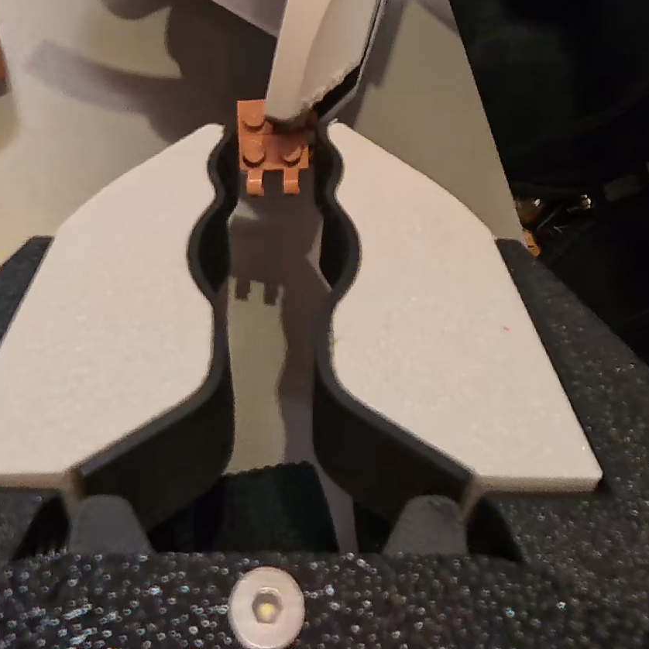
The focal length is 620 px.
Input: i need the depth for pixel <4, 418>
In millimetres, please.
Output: Approximately 69 mm.
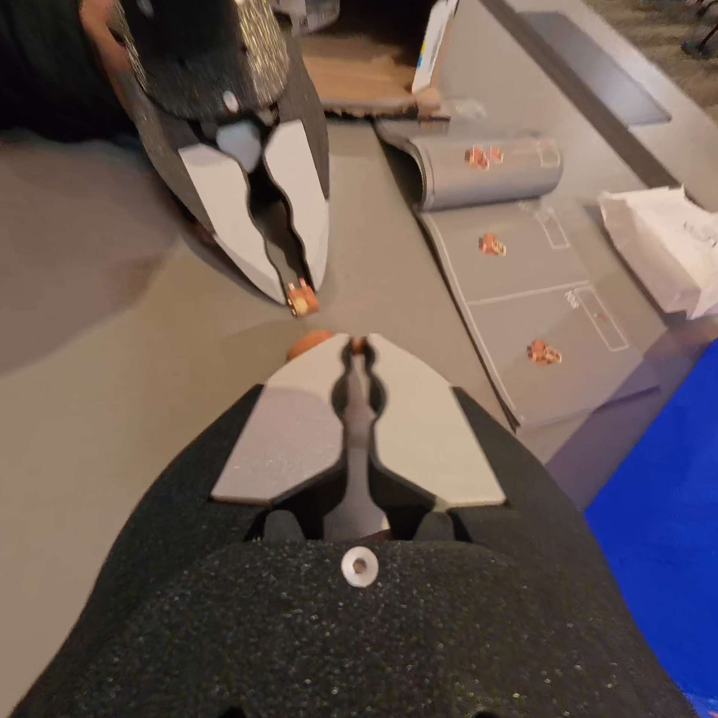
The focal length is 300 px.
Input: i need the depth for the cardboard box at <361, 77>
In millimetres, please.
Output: Approximately 322 mm.
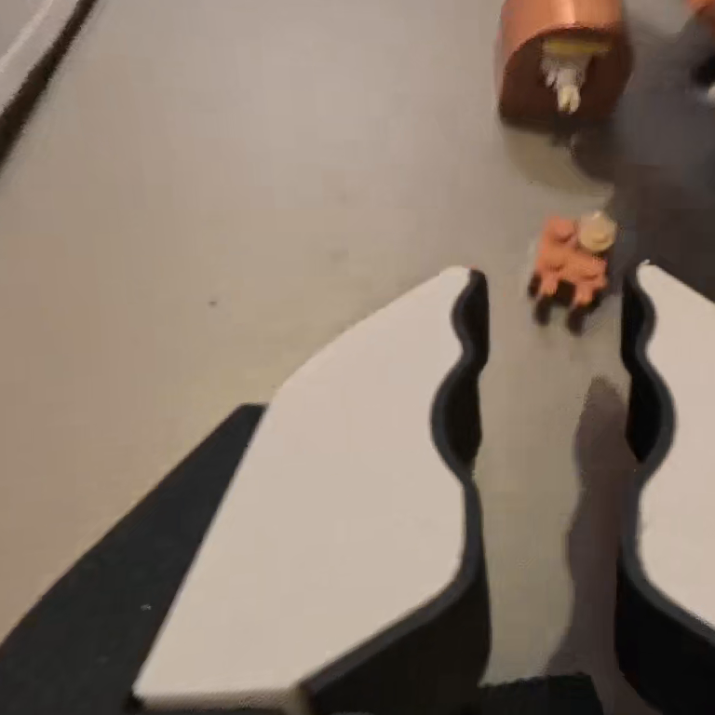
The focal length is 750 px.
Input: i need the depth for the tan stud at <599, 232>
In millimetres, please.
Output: Approximately 163 mm.
